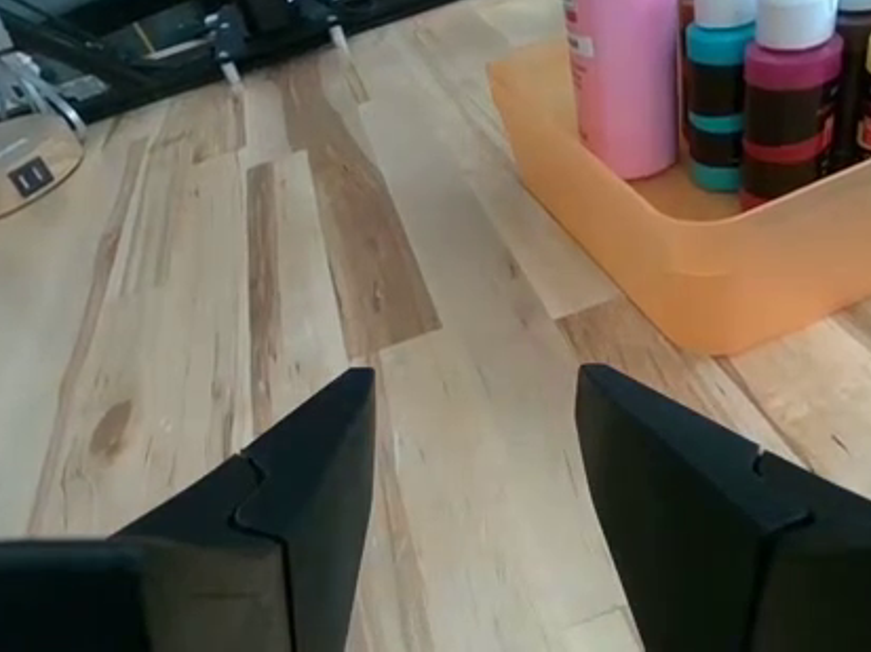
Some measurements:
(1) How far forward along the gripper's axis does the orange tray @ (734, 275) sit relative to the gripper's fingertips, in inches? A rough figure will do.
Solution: About 4 inches.
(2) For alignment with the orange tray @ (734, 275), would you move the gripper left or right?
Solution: Right, that's it.
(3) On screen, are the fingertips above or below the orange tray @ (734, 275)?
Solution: In the shot, the fingertips are below the orange tray @ (734, 275).
